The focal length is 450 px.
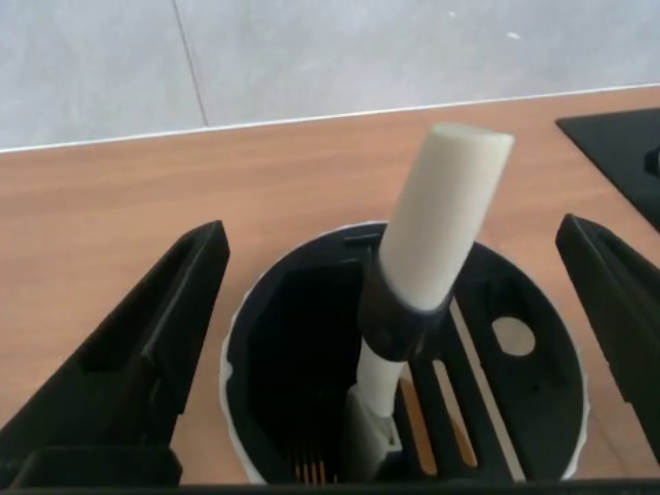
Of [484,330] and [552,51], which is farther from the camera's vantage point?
[552,51]

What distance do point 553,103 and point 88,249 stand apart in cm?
59.3

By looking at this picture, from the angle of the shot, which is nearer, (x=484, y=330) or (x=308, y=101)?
(x=484, y=330)

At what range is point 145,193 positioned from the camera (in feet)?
1.613

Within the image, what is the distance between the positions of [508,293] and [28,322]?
1.237 feet

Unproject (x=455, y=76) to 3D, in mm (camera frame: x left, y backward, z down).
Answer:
(-166, -580, -226)

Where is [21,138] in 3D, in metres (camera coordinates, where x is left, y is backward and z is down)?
(0.363, -0.545, -0.129)

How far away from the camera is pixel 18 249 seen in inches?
17.28

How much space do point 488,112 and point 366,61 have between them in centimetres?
17.3

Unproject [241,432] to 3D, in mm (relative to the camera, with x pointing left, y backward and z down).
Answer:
(29, -147, 61)

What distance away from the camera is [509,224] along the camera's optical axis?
15.78 inches

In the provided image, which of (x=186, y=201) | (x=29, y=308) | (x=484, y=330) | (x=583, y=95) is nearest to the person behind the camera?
(x=484, y=330)

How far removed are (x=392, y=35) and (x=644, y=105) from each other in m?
0.379

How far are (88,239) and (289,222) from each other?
19.6 cm

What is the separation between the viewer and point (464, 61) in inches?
22.18

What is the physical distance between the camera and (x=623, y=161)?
0.491 m

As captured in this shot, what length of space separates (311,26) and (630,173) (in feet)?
1.306

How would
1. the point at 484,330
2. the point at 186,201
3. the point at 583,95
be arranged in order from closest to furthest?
1. the point at 484,330
2. the point at 186,201
3. the point at 583,95

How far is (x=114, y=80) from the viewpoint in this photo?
0.518m

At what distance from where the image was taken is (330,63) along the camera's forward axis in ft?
1.776

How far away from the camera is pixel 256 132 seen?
1.842 feet

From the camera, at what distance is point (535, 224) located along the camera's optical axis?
0.404 m
